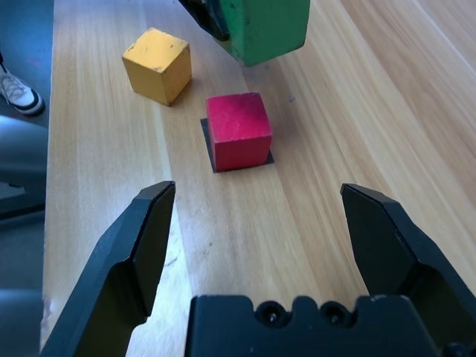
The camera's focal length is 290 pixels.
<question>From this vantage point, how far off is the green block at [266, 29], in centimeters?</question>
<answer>14.2 centimeters</answer>
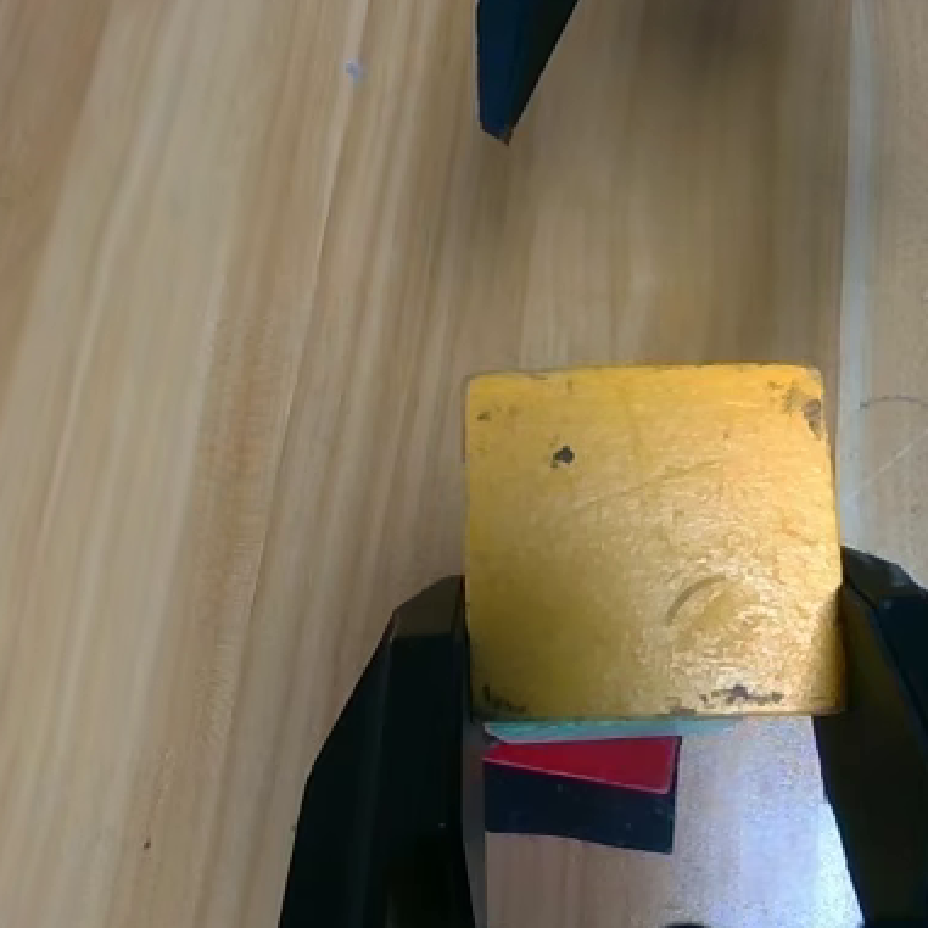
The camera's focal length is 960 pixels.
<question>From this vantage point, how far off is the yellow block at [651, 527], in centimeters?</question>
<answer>10.0 centimeters</answer>
